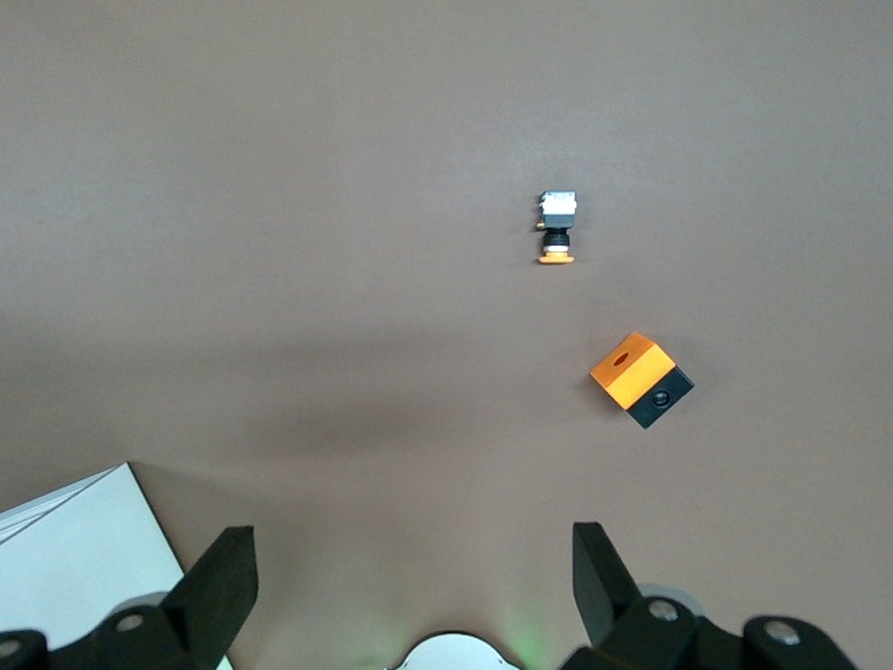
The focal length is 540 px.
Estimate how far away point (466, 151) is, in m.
0.603
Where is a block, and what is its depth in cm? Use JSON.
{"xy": [643, 380], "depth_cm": 56.6}
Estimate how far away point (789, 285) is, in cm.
61.8
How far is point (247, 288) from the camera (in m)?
0.638
